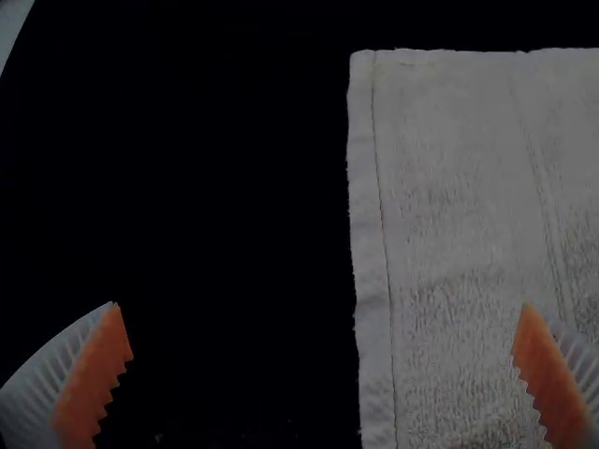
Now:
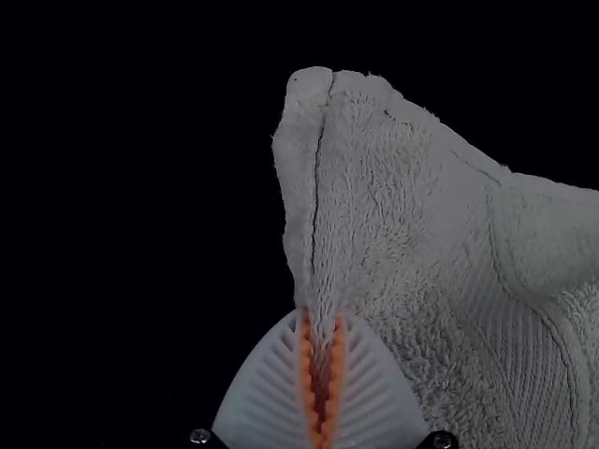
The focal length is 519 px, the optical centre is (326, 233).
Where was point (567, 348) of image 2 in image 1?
out of view
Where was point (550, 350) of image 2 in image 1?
out of view
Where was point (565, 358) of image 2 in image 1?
out of view
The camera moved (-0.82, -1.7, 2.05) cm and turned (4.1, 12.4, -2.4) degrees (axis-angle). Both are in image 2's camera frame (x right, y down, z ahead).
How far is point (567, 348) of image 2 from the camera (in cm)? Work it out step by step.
In image 1: out of view, so can't triangulate
Estimated depth ≈ 15.4 cm
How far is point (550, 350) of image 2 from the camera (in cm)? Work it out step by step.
In image 1: out of view, so can't triangulate
Estimated depth ≈ 15.4 cm
